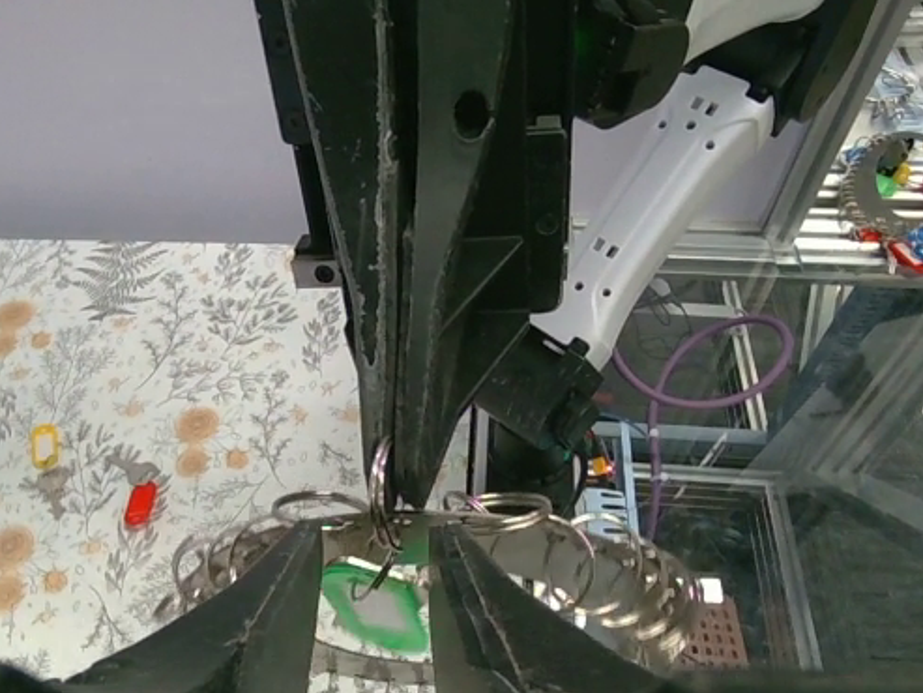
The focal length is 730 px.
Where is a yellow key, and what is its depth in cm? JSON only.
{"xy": [43, 444], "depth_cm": 64.8}
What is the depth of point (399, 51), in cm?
15.1
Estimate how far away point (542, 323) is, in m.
0.485
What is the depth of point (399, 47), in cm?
15.1
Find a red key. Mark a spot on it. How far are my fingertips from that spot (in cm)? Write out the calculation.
Where the fingertips would meet: pixel (369, 539), depth ≈ 14.9 cm
Red key: pixel (143, 504), depth ≈ 60.1 cm
Ahead = object depth - fingertip depth = 60.1 - 14.9 = 45.2 cm
Right of the fingertips ≈ -19.9 cm
Down from the fingertips ≈ 2.8 cm
Total distance = sqrt(ahead^2 + right^2 + down^2) = sqrt(45.2^2 + (-19.9)^2 + 2.8^2) = 49.5 cm
